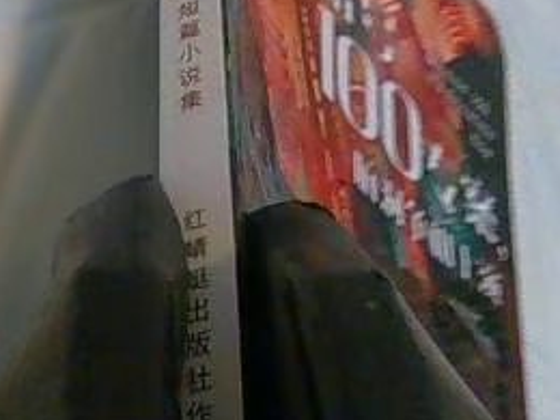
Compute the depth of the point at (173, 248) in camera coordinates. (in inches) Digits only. 3
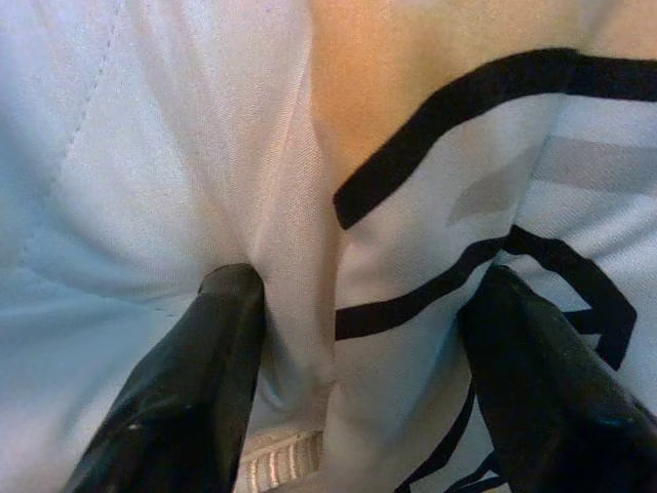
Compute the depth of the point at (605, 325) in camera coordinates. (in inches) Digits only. 3
